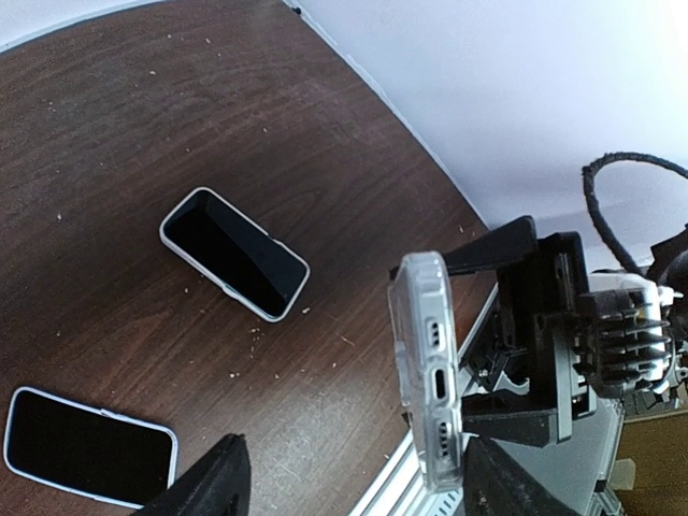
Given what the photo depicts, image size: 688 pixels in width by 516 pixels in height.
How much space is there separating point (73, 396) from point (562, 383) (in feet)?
1.161

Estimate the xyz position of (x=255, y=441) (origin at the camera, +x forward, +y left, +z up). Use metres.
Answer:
(0.300, 0.091, -0.158)

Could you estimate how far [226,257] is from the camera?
338 millimetres

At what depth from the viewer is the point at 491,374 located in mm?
468

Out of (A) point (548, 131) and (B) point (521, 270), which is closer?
(B) point (521, 270)

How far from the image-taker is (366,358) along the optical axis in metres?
0.392

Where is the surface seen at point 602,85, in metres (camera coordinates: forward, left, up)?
(0.399, -0.366, 0.270)

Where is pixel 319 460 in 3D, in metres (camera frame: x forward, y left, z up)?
(0.323, 0.034, -0.189)

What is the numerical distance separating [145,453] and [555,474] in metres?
0.614

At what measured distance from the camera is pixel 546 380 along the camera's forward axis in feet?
0.538

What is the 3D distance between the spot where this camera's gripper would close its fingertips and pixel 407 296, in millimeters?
48

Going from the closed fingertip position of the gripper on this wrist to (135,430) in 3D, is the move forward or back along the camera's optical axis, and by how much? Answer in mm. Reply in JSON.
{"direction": "forward", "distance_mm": 148}

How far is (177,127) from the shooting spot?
1.198 ft

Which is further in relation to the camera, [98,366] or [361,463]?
[361,463]

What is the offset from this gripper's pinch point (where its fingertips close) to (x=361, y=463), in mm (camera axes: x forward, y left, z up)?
(251, -7, -152)

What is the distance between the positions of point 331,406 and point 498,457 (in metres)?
0.296

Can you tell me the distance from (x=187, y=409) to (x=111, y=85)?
380 mm

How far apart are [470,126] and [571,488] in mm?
691

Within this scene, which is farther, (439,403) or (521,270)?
(521,270)

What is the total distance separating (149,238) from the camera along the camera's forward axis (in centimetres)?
31.2

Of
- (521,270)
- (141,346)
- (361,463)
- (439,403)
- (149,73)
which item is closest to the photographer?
(439,403)

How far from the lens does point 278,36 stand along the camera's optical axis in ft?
1.677

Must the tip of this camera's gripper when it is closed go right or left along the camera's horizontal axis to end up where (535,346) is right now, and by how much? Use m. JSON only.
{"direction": "right", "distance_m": 0.097}

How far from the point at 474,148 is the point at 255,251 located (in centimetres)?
43.7

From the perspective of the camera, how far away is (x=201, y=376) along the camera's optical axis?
0.297 meters

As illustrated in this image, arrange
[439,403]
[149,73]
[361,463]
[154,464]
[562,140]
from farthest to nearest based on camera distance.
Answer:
[562,140] → [149,73] → [361,463] → [154,464] → [439,403]

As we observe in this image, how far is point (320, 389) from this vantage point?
0.352 metres
